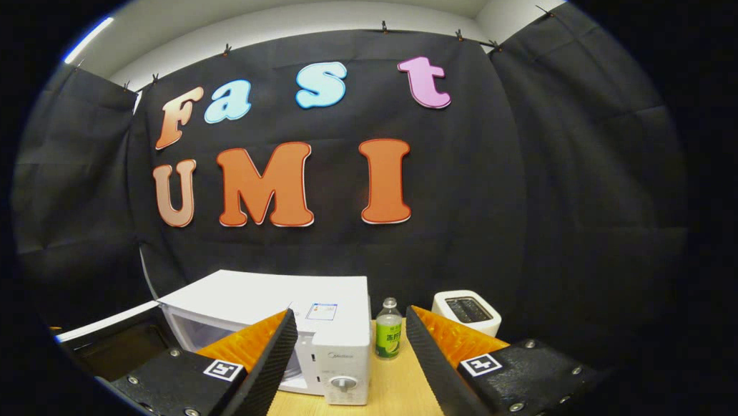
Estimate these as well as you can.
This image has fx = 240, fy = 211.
Query: How far is point (427, 238) from where the picture was taken in m?
Result: 0.716
Query: How far is point (424, 54) from where the picture was taken in m?
Result: 0.731
Query: How far is point (171, 161) from where the picture was taken in m?
Result: 0.664
Query: How far is point (438, 113) from where the picture was taken in m?
Result: 0.731
Query: How far is point (472, 281) from where the picture was taken in m?
Result: 0.726
Query: How far is point (347, 177) from where the picture was taken in m?
Result: 0.703
